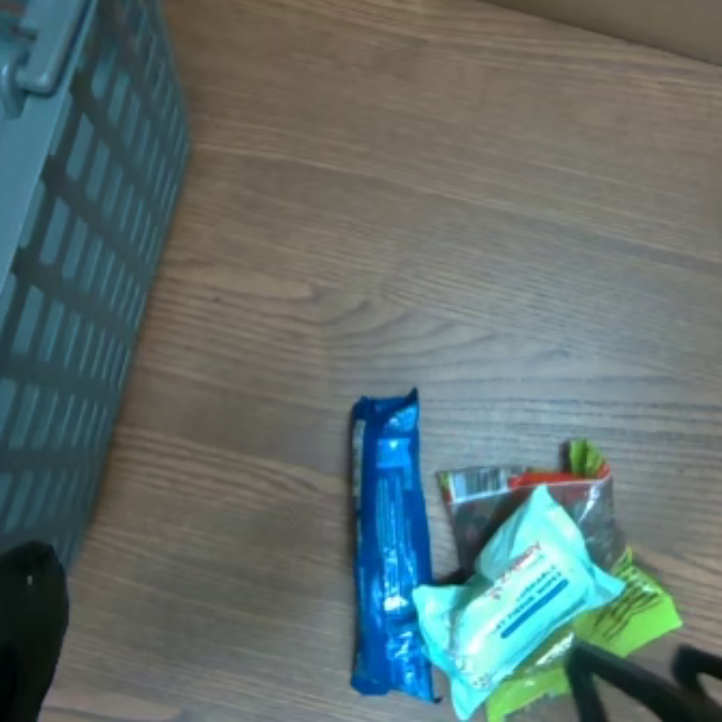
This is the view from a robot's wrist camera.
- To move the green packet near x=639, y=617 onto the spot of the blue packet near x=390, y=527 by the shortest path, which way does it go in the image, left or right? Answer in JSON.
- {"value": "left"}
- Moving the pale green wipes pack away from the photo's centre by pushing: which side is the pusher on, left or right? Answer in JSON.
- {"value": "left"}
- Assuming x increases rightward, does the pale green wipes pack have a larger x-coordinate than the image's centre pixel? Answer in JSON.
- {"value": "yes"}
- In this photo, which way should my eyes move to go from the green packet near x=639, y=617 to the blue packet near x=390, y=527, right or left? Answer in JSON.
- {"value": "left"}
